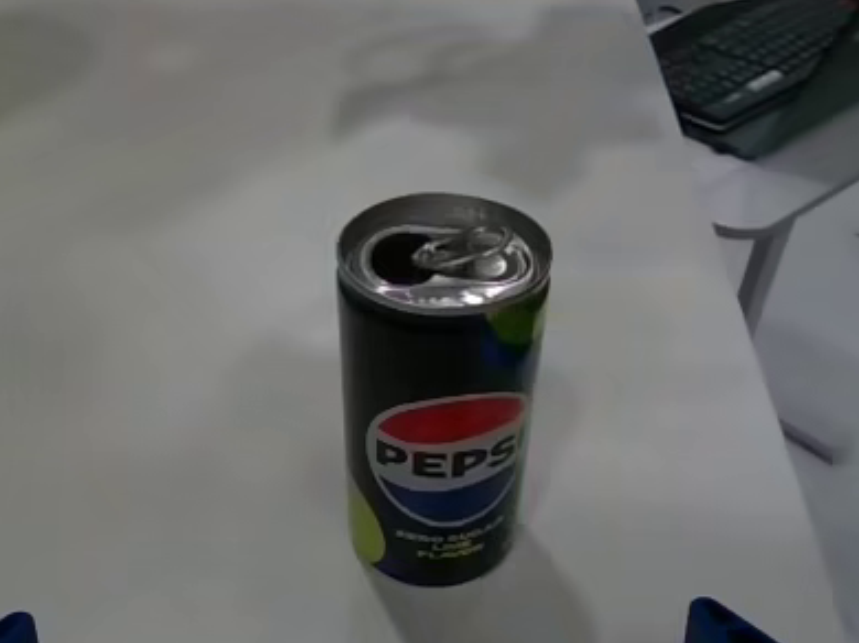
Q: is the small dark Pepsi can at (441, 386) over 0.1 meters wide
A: no
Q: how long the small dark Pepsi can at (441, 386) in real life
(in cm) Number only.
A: 11.2
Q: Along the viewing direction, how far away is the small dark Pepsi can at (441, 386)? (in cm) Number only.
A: 20.4
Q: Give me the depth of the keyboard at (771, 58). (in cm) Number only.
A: 93.3
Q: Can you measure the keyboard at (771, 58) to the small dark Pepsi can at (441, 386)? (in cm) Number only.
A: 91.4
